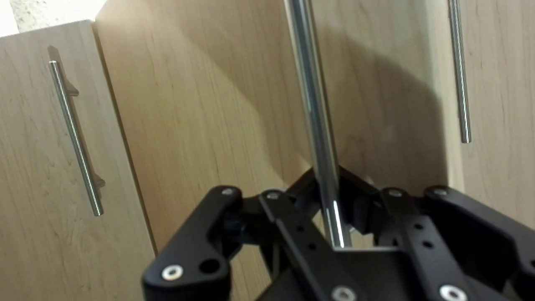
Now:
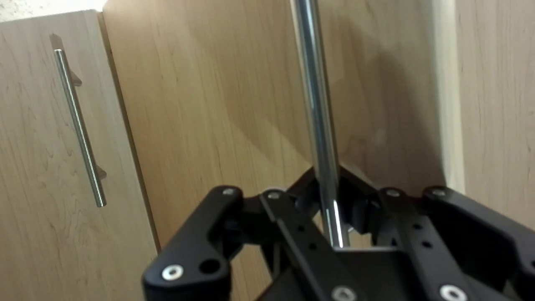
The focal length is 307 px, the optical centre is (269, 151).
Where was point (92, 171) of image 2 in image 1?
[88, 180]
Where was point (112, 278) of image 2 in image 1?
[114, 286]
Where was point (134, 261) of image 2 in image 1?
[134, 269]
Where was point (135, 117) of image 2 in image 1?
[131, 125]
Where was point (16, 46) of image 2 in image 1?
[17, 58]
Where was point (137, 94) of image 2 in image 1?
[132, 102]
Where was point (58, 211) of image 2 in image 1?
[60, 219]
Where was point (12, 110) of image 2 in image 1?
[15, 121]
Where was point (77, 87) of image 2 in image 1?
[74, 97]
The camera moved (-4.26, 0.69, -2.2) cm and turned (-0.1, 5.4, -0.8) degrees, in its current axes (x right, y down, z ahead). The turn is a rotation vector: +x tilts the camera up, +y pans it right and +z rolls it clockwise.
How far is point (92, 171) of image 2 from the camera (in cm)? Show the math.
Match in image 1: (88, 180)
Lens distortion: small
Corrected for the turn = (88, 180) rotated by (0.1, -5.4, 0.8) degrees = (46, 178)
Disparity in x = 46 - 92 = -46 px
Pixels from centre = 46 - 269 = -223 px
Depth = (focal length * move right - pixels from centre * move ahead) / disparity = (307 * (-4.26) - (-223) * (-2.2)) / (-46) = (-1307.82 - 490.6) / (-46) = -1798.42 / (-46) = 39.1 cm
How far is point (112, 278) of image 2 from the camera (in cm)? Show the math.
Match in image 1: (114, 286)
Lens distortion: small
Corrected for the turn = (114, 286) rotated by (0.1, -5.4, 0.8) degrees = (74, 290)
Disparity in x = 74 - 112 = -38 px
Pixels from centre = 74 - 269 = -195 px
Depth = (focal length * move right - pixels from centre * move ahead) / disparity = (307 * (-4.26) - (-195) * (-2.2)) / (-38) = (-1307.82 - 429) / (-38) = -1736.82 / (-38) = 45.7 cm
